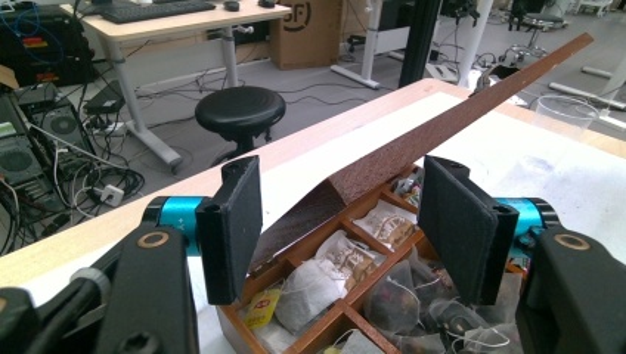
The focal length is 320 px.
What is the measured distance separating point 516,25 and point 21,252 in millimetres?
2674

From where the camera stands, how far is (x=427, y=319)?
0.229 meters

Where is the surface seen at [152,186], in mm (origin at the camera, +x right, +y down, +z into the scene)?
(-707, 42, 1406)

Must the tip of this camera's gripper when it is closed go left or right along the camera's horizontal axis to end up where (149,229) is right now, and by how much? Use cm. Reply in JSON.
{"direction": "left", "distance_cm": 4.6}

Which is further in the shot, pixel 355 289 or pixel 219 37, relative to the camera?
pixel 219 37

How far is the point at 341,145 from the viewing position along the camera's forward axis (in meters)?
0.497

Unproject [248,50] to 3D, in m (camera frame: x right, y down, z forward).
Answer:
(-0.534, -1.046, 2.647)

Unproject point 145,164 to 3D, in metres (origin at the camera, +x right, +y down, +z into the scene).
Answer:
(-0.804, -0.061, 1.530)

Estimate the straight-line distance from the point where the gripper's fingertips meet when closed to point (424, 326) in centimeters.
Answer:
16.5

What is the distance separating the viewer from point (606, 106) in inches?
87.19

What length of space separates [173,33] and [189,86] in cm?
118.4

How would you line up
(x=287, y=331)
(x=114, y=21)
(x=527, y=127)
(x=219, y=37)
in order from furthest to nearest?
(x=219, y=37)
(x=114, y=21)
(x=527, y=127)
(x=287, y=331)

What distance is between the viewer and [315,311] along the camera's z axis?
0.738 feet

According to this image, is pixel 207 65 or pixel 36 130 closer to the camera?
pixel 36 130

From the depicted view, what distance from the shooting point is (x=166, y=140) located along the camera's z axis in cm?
170.2

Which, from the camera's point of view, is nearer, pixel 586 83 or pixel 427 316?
pixel 427 316

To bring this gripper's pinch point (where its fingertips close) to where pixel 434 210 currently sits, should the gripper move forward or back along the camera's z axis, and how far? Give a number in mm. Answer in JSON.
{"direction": "back", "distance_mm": 18}

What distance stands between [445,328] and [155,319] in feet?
0.740

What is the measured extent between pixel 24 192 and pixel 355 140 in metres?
1.302

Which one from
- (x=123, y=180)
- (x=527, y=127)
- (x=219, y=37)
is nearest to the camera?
(x=527, y=127)

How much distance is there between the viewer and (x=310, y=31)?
8.234 ft

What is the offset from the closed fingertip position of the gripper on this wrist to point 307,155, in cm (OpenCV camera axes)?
(-1.8, -3.9, 35.8)

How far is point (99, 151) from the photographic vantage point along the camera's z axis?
1.598m

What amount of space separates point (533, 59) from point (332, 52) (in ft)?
6.134

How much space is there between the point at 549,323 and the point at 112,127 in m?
2.025

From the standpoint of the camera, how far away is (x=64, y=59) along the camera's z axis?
2.061 metres

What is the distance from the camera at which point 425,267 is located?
0.863 feet
